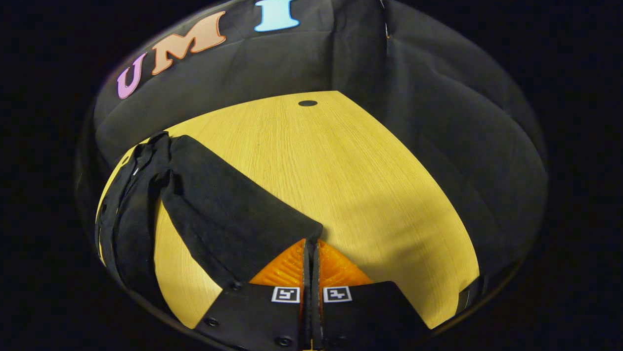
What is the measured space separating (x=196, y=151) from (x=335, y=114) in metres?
0.348

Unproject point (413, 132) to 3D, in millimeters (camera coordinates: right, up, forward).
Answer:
(464, 234, 620)

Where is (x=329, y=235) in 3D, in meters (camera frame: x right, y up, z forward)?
(0.020, -0.074, 0.168)

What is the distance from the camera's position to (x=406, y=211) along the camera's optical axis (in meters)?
0.183

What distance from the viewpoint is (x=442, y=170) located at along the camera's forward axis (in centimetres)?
52.1

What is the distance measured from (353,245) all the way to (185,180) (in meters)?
0.288

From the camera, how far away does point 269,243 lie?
0.156 m

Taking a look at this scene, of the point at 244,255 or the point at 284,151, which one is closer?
the point at 244,255

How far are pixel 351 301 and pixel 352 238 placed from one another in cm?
11.3

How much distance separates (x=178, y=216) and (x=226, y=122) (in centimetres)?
35.3

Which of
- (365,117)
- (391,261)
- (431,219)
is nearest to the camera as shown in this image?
(391,261)

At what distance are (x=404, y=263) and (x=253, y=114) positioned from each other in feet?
1.698

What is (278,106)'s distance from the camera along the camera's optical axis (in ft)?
1.514

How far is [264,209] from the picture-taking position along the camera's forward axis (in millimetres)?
188

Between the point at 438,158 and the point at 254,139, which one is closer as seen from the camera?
the point at 254,139

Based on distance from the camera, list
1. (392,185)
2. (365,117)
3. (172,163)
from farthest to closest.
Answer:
(365,117), (172,163), (392,185)

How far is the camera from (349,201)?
200 mm

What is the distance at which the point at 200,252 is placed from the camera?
13.7 cm

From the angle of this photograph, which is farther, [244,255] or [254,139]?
[254,139]

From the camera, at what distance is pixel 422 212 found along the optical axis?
0.180 metres

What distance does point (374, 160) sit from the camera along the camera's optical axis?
25.8cm

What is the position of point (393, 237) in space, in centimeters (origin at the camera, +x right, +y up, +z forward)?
(9.6, -7.8, 15.9)

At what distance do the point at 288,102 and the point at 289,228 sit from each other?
463 millimetres
